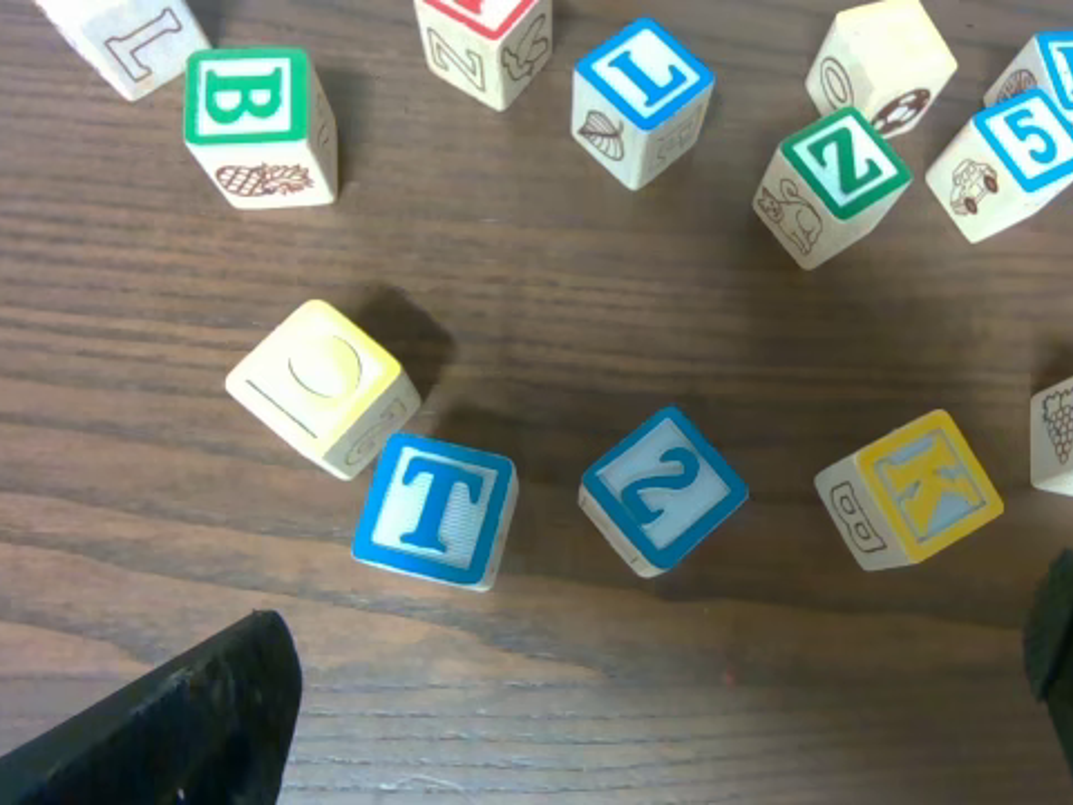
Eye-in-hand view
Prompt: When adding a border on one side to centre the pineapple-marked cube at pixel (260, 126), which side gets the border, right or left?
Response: Left

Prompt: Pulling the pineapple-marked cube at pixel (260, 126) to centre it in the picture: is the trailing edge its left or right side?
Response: Left

